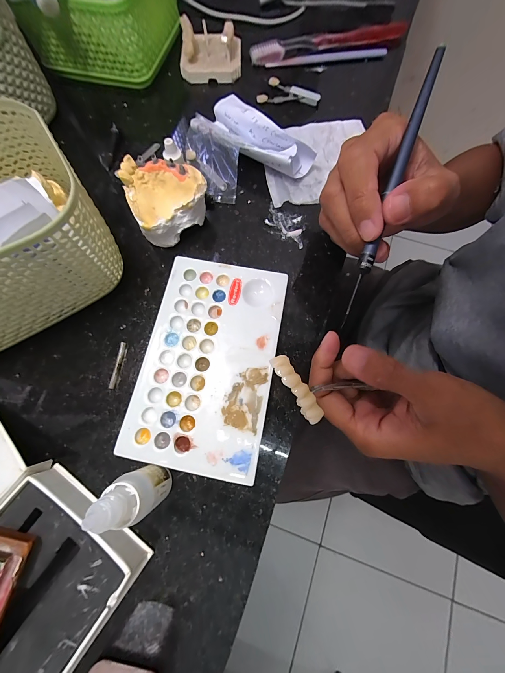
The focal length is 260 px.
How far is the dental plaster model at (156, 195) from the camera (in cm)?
21.9
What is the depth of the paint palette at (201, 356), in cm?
19.5
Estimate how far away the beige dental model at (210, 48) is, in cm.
28.7
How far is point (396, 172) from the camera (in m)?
0.150
